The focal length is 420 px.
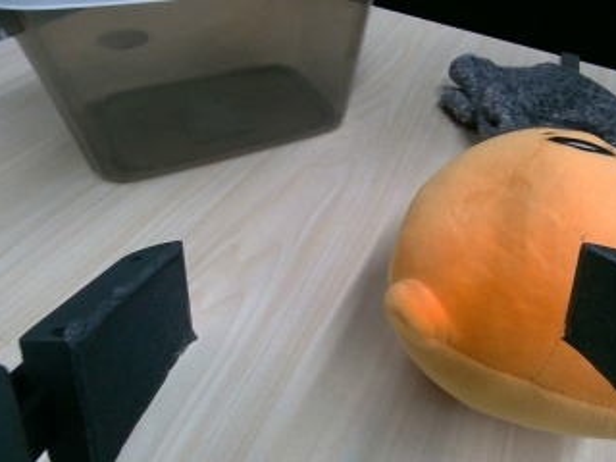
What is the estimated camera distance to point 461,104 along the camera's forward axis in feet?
1.167

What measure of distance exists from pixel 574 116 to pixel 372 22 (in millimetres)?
269

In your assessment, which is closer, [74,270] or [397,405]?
[397,405]

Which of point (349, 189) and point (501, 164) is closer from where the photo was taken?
point (501, 164)

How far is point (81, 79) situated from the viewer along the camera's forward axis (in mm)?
243

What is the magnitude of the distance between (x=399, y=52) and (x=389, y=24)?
0.075 meters

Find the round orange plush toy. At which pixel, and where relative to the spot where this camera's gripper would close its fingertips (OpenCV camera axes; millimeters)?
(528, 297), offset (55, 15, 21)

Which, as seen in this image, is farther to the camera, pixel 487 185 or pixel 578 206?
pixel 487 185

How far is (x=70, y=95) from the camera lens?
247 mm

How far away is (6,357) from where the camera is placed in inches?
8.29

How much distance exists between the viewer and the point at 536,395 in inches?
5.33

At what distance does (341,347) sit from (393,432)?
48 mm

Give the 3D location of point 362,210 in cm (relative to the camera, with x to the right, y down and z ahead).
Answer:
(3.8, -1.4, 28.4)

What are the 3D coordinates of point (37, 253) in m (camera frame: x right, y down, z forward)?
(-0.155, 0.013, 0.253)

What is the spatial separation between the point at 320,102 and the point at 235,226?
122mm

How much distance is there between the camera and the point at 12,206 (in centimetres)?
27.6

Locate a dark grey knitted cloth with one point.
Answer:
(549, 102)

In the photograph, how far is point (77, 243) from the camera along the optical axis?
10.17 inches

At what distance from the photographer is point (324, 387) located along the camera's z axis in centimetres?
20.3
